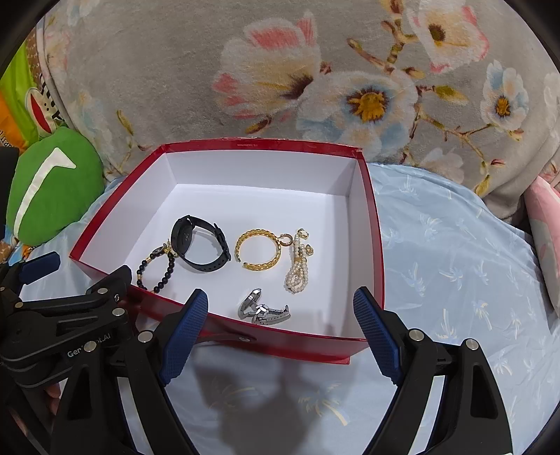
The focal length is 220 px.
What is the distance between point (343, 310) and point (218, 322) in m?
0.139

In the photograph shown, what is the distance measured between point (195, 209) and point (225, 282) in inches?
5.84

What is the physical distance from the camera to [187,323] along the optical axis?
0.081m

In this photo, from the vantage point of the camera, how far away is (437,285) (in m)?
0.242

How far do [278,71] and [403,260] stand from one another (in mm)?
337

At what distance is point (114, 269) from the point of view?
0.244 metres

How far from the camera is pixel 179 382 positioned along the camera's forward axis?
16.3 cm

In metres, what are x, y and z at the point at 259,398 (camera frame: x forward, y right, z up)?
(0.160, -0.020, -0.151)

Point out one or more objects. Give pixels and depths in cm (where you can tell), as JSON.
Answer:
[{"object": "silver watch", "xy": [264, 309], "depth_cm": 21.3}, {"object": "pale blue sheet", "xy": [455, 263], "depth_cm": 26.4}, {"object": "grey floral blanket", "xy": [350, 70], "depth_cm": 25.0}, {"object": "pearl strand", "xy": [298, 269]}, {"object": "gold chain bracelet", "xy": [258, 249]}]

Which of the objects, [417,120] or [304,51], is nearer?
[304,51]

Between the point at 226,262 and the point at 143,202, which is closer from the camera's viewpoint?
the point at 226,262

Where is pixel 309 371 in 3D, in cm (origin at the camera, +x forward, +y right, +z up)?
(18.0, 2.7, -13.2)

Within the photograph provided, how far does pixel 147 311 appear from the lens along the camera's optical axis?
17.8cm

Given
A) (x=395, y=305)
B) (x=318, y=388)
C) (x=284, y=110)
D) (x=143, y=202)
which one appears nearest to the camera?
(x=318, y=388)

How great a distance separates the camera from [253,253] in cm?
27.1

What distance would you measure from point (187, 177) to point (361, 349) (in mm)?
374

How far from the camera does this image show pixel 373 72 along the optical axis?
24.3 cm

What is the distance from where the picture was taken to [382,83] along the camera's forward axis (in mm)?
254
